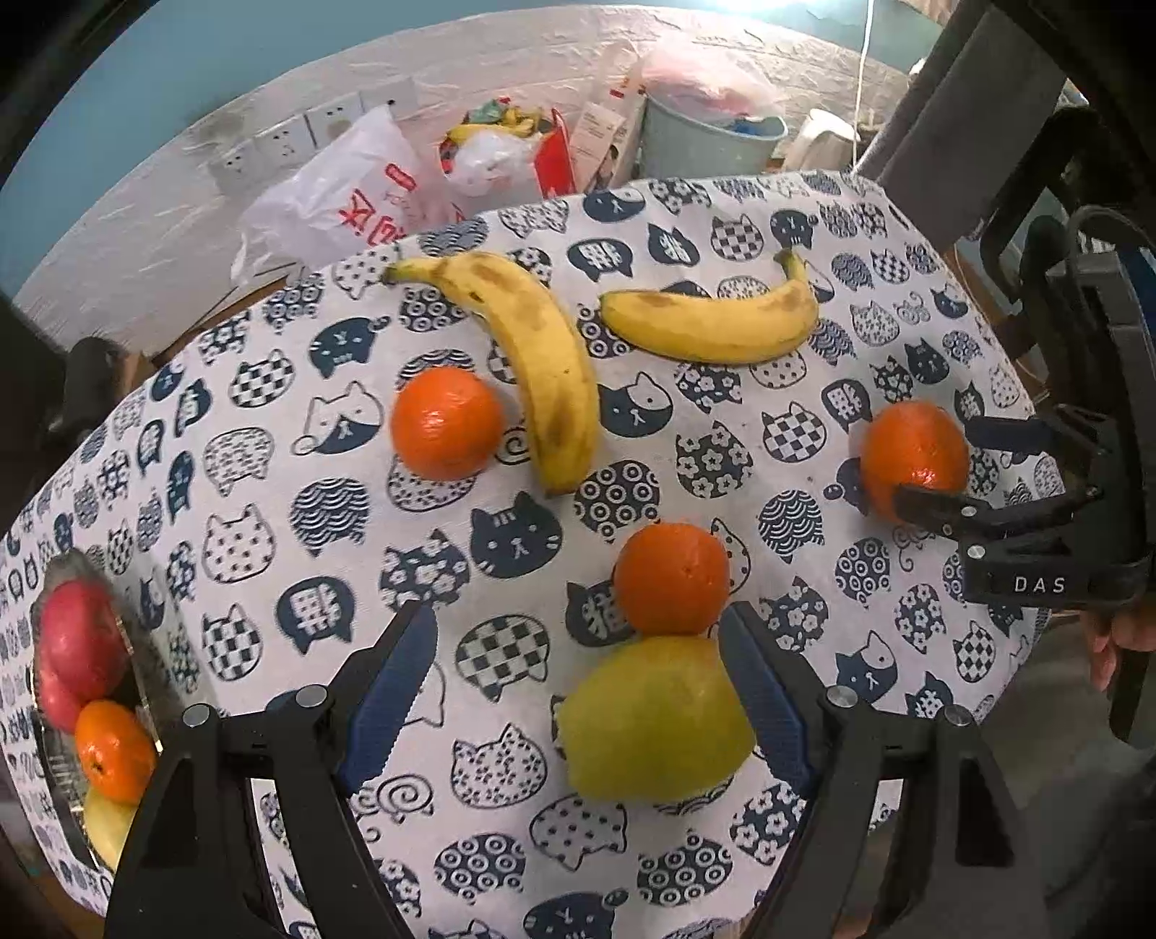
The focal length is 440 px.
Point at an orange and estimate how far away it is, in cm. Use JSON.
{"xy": [672, 575], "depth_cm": 15.9}
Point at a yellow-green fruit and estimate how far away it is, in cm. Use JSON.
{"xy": [656, 725], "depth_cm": 12.5}
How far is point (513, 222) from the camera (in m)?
0.224
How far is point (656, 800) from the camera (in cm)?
12.4
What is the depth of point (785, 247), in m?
0.257
